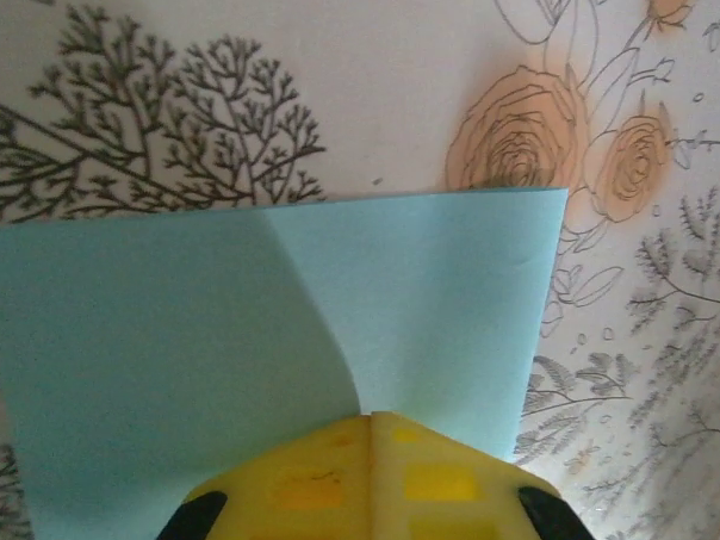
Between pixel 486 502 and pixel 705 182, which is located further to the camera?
pixel 705 182

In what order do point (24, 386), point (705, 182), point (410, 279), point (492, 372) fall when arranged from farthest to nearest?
point (705, 182), point (492, 372), point (410, 279), point (24, 386)

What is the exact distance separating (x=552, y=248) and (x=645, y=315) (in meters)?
0.061

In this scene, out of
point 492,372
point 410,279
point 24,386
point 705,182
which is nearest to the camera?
point 24,386

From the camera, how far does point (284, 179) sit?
6.7cm

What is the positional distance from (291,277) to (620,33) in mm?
85

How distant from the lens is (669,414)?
183 millimetres

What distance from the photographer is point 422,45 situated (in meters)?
0.072

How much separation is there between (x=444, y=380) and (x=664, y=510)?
20.3 centimetres

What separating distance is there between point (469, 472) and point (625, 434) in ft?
0.424

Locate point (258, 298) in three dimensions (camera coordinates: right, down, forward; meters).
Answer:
(-0.015, 0.004, 0.071)

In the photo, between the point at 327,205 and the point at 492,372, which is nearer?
the point at 327,205

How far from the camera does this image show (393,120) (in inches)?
2.89

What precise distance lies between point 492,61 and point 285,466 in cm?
7.5

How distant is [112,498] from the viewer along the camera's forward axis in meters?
0.069

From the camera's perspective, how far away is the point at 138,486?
71mm

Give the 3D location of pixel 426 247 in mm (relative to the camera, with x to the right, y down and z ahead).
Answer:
(12, -4, 85)

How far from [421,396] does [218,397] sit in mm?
44

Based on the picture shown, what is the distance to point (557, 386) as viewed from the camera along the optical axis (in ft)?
0.422

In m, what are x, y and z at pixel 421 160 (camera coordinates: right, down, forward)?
(0.010, -0.019, 0.079)

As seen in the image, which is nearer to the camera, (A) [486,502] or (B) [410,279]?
(A) [486,502]

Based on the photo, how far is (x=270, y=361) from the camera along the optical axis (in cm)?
7.6

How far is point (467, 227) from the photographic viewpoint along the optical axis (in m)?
0.089
